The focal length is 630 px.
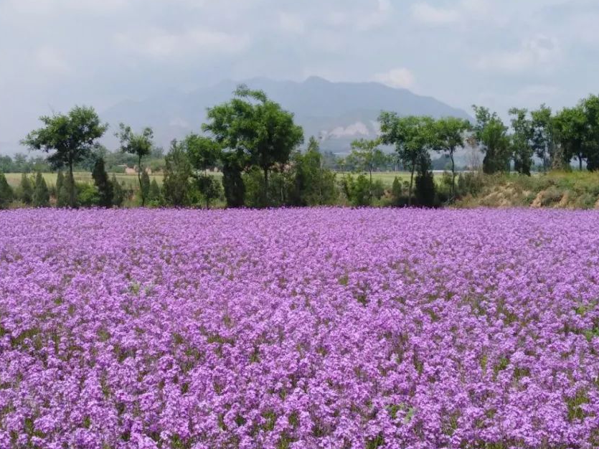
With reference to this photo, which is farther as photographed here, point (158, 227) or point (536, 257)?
point (158, 227)

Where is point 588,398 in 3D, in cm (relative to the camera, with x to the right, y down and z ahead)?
(231, 139, 500)

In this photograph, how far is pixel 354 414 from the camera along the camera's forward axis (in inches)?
178

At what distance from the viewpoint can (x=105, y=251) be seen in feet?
37.1

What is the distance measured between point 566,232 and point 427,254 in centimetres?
475

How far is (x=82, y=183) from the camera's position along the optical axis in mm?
44942

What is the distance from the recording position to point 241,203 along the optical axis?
3220 cm

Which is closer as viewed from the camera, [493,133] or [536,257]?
[536,257]

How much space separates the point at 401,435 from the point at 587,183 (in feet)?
84.9

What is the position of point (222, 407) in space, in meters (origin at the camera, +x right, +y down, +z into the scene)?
(-0.56, 1.32, 4.51)

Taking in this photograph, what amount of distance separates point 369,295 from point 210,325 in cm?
239

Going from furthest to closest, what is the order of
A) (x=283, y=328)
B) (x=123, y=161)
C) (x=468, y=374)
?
(x=123, y=161) → (x=283, y=328) → (x=468, y=374)

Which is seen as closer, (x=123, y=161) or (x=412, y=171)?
(x=412, y=171)

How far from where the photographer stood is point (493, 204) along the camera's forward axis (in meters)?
29.6

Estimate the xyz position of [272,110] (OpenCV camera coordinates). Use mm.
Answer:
(-1312, -5456, 30485)

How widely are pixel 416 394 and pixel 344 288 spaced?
12.4ft

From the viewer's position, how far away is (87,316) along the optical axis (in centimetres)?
690

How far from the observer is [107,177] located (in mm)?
34600

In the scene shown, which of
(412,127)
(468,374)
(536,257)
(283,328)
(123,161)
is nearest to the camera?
(468,374)

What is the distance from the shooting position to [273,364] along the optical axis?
529cm

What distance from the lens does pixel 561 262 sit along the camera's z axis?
10369 millimetres

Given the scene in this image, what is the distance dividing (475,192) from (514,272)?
76.1ft

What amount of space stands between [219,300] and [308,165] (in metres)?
24.7
